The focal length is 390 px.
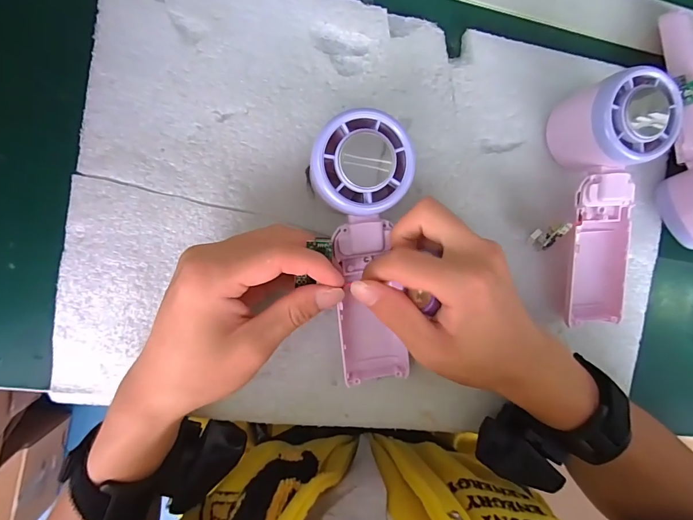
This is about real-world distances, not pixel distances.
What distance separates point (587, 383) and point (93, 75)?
0.35 metres

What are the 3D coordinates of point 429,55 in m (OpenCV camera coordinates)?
(0.056, -0.138, 0.260)

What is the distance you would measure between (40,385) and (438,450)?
275 mm

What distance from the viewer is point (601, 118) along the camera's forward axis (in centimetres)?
23.0

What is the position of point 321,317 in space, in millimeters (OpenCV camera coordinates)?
(-17, 38, 260)

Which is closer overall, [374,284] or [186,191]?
[374,284]

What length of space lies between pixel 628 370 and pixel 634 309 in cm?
4.8

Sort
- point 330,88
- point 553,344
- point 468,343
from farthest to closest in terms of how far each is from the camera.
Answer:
point 330,88, point 553,344, point 468,343

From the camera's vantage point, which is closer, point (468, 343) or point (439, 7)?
point (468, 343)

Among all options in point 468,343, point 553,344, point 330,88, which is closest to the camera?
point 468,343

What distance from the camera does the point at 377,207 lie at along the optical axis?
0.697ft

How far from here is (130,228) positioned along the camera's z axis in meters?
0.24

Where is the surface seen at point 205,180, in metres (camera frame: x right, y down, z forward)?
(-0.088, -0.049, 0.243)

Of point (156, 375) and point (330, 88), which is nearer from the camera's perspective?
point (156, 375)

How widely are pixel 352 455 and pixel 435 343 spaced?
0.14 metres

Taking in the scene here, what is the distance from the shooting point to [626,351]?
0.974ft

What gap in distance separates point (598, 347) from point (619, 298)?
4.4 cm

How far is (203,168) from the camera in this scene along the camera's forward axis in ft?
0.80

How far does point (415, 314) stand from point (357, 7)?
0.657 feet

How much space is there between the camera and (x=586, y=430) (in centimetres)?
23.3

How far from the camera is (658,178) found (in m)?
0.29

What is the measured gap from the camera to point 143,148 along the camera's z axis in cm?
23.6

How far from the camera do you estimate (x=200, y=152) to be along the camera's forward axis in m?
0.24
